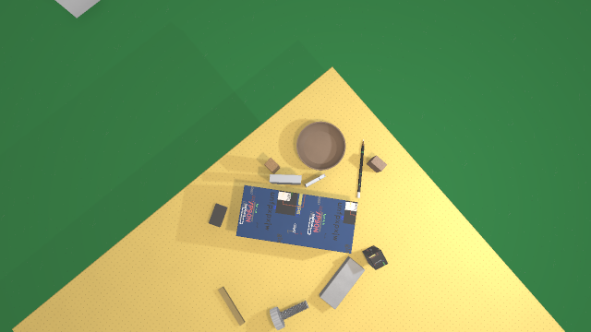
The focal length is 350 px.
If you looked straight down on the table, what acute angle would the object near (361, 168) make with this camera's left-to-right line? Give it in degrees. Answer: 84
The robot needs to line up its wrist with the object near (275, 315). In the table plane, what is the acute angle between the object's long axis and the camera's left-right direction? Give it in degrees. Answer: 25
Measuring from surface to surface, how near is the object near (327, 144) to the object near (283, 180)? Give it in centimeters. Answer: 3.0
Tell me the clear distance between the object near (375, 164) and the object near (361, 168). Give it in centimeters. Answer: 0.9
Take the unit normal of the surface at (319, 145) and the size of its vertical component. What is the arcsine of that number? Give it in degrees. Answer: 90
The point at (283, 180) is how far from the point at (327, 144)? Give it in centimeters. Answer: 17.1
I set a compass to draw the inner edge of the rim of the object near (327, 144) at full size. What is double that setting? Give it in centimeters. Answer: 11.2
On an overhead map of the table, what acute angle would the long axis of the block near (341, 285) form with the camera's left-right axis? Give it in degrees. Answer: 52
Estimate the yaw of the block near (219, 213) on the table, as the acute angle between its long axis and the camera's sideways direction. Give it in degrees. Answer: 71
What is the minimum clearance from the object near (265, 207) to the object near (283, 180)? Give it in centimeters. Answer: 1.4
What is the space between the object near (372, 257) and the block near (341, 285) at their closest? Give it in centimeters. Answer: 1.6
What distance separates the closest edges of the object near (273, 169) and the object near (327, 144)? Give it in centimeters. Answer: 5.1
